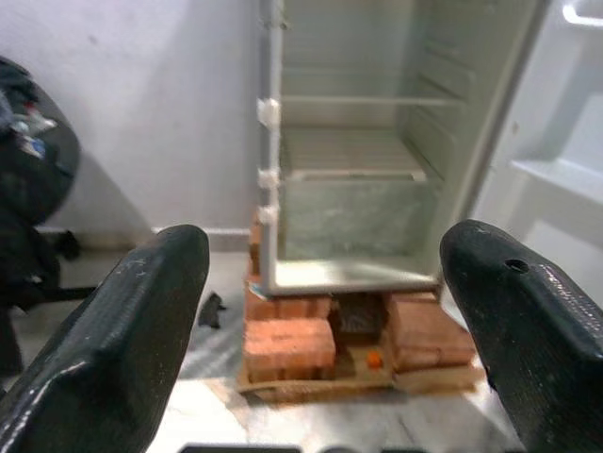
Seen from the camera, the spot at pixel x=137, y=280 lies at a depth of 7 cm.
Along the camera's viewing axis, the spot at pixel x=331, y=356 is 89 cm out.
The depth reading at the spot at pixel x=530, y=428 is 7 cm.
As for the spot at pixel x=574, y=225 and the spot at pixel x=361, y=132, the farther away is the spot at pixel x=361, y=132.
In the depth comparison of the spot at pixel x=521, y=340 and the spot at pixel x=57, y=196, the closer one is the spot at pixel x=521, y=340.
